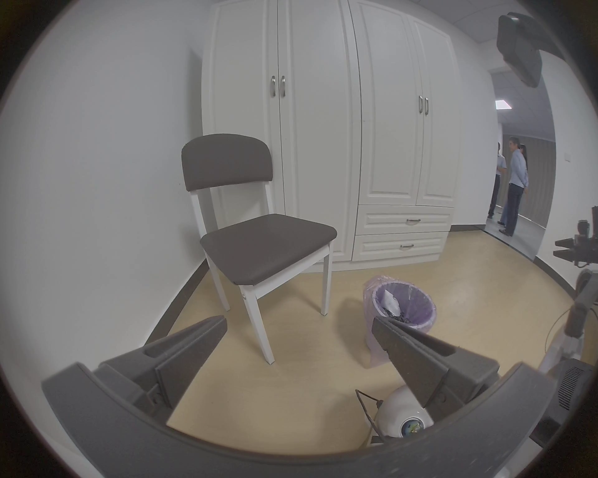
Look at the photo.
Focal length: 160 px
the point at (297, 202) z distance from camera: 32.7 in
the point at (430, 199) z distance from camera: 32.8 in
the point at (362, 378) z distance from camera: 17.1 in
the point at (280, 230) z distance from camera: 21.7 in
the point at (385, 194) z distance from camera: 32.3 in
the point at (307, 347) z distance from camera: 22.6 in
